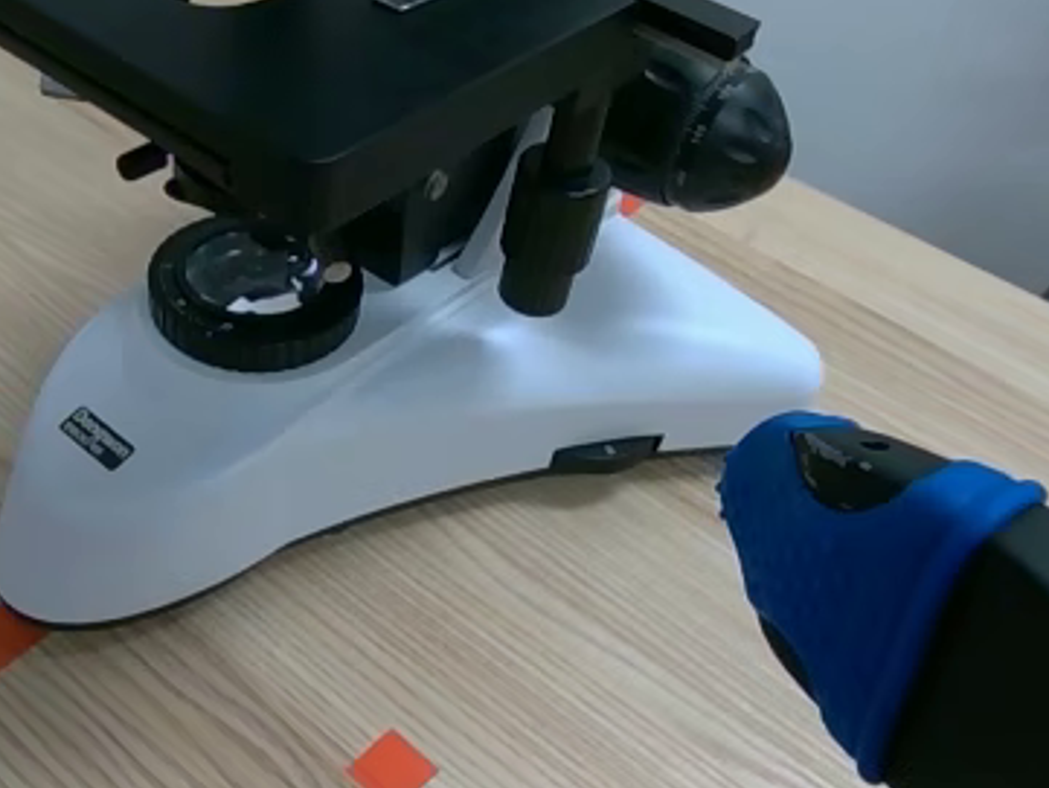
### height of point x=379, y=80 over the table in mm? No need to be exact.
186 millimeters

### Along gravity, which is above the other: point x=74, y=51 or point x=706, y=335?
point x=74, y=51

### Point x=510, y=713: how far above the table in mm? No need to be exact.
0 millimeters

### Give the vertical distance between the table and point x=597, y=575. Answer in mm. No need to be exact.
0 millimeters

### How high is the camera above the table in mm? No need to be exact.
305 millimeters

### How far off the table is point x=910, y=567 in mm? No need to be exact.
237 millimeters

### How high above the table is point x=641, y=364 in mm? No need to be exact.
49 millimeters

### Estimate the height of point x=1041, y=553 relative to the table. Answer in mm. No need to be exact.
246 millimeters

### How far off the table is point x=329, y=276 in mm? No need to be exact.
86 millimeters

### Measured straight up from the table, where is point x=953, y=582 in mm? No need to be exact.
239 millimeters

